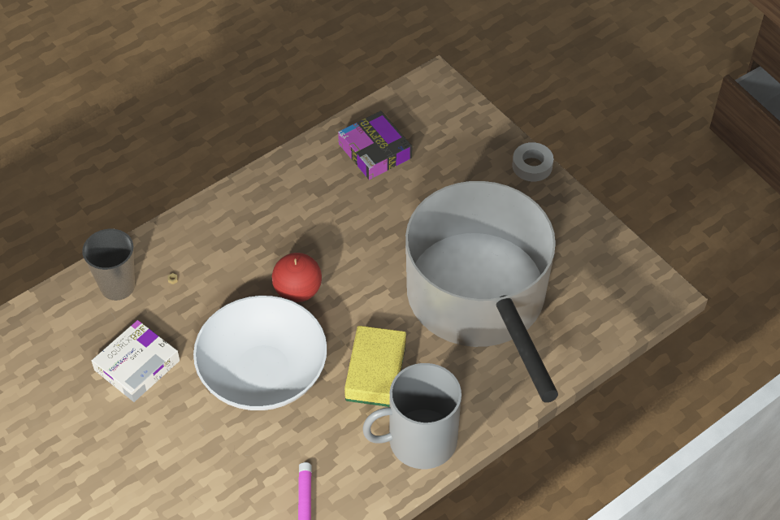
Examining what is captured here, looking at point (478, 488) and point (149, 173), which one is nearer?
point (478, 488)

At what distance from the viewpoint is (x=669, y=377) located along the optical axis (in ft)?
8.653

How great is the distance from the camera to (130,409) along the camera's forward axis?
189.3cm

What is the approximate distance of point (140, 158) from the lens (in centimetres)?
294.1

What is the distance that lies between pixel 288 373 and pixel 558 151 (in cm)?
120.1

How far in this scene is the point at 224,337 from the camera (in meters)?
1.940

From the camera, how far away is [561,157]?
9.666 ft

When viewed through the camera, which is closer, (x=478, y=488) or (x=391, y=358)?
(x=391, y=358)

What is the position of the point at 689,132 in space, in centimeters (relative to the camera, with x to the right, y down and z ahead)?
(62.3, -26.4, 298.6)

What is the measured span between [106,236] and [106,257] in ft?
0.131

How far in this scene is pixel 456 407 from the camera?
176.4 centimetres

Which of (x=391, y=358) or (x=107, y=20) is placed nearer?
(x=391, y=358)

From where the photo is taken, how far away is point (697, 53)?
312.1 cm

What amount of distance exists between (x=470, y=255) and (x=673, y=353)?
0.776 m

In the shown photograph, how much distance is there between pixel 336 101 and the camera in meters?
3.033

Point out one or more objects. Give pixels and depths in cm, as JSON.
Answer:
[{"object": "box", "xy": [136, 361], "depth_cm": 190.6}, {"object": "bowl", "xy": [260, 353], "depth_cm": 194.0}]

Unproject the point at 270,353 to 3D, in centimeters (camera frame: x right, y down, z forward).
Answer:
(-16.2, 12.7, 194.0)

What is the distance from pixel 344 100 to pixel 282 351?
118.9cm
